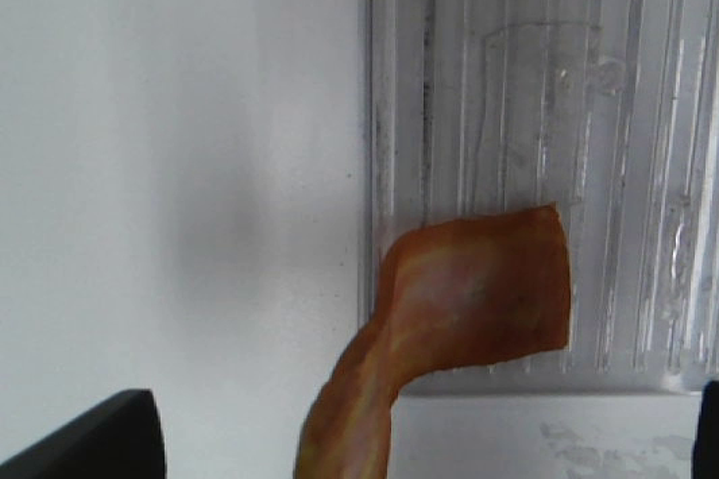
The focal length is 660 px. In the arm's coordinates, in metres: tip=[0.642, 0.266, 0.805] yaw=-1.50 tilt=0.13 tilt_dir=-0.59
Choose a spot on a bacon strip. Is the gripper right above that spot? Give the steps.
Bacon strip: pixel (444, 315)
Going straight down, the gripper lands at: (406, 320)
Error right in the picture ≈ 0.011 m
Error up in the picture ≈ -0.001 m
Picture right, in the arm's axes = (cos(yaw), sin(yaw)) = (cos(-1.50), sin(-1.50)) = (0.071, -0.997)
Picture up, in the arm's axes = (-sin(yaw), cos(yaw)) = (0.997, 0.071)
Move = error right × picture right + error up × picture up = 0.011 × (0.071, -0.997) + (-0.001) × (0.997, 0.071) = (0.000, -0.011) m
Goal = tip + move = (0.642, 0.266) + (0.000, -0.011) = (0.642, 0.255) m
Distance to move = √(0.000² + (-0.011)²) = 0.011 m
Lined up (within 0.02 m)? 0.011 < 0.02, so yes
